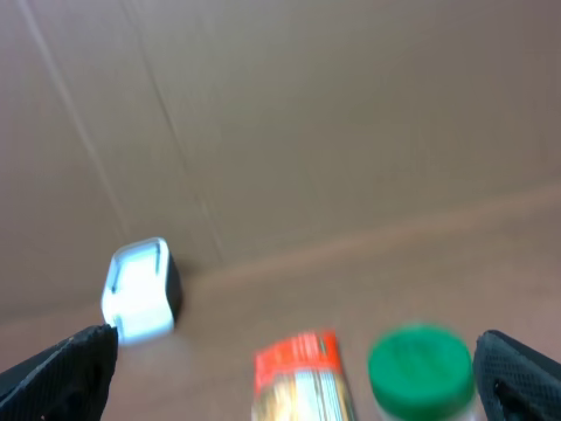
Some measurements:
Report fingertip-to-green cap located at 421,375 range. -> 6.6 inches
